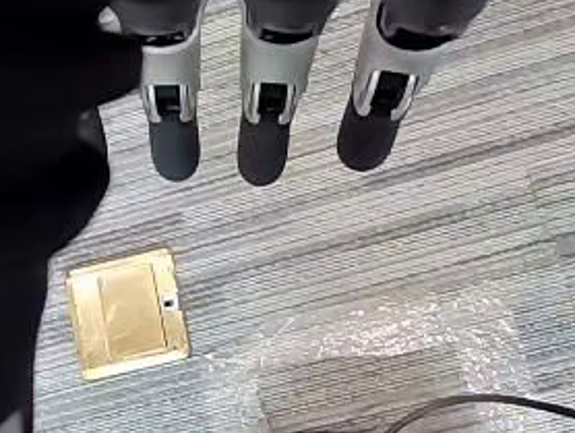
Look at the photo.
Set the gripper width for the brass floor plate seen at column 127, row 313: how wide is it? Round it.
Probably around 4 inches.
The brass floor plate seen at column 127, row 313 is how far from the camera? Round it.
24 inches from the camera.
